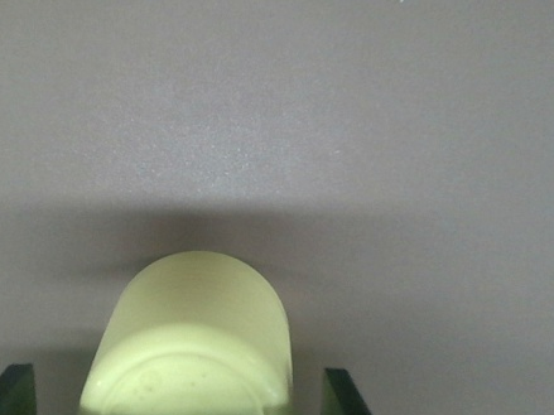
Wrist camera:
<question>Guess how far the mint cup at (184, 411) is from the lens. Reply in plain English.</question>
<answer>Relative to the camera, the mint cup at (184, 411) sits at a depth of 12.2 cm.</answer>
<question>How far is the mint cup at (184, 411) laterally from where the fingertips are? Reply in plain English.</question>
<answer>The sideways correction needed to align the end effector with the mint cup at (184, 411) is 0.3 cm to the right.</answer>
